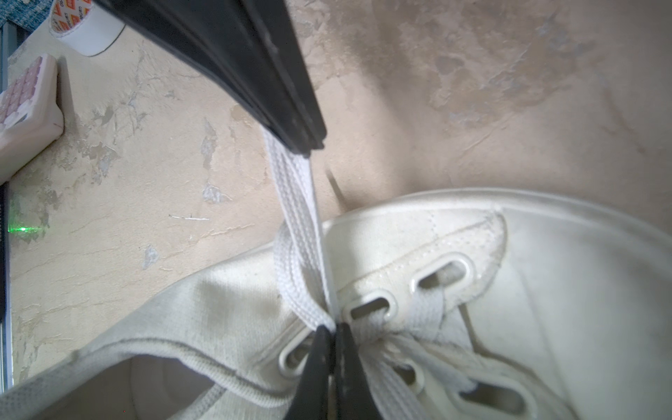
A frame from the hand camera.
What distance is the spot at pixel (252,374) from the camera at?
A) 0.154 meters
B) 0.086 meters
Answer: B)
How far away does the spot at pixel (193,304) sit from the point where this was shot?
A) 0.183 meters
B) 0.349 meters
C) 0.096 meters
Answer: C)
Check whether the distance from the camera to the spot at pixel (109,263) is below 0.49 meters.
A) Yes
B) No
Answer: A)
